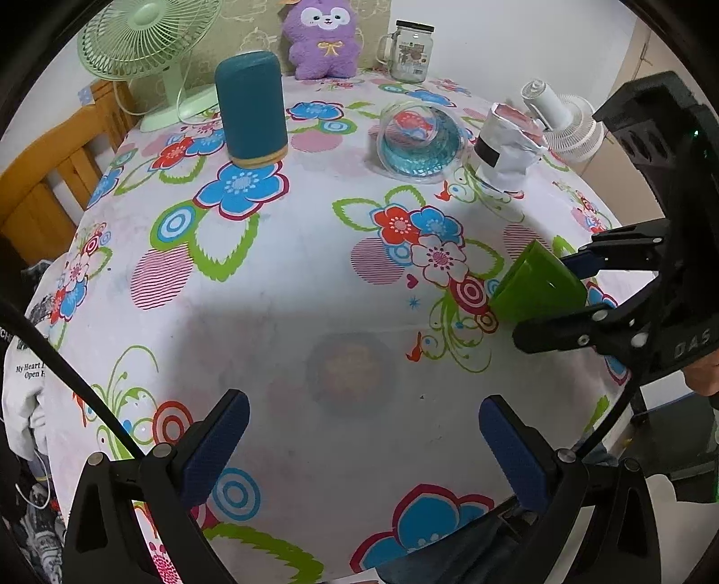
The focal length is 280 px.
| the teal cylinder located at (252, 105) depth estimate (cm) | 16 |
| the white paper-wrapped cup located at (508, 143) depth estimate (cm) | 19 |
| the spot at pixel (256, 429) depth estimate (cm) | 12 |
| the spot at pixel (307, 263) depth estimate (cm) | 17 |
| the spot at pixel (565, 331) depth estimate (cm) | 10 |
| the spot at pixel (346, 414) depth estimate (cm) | 13 |
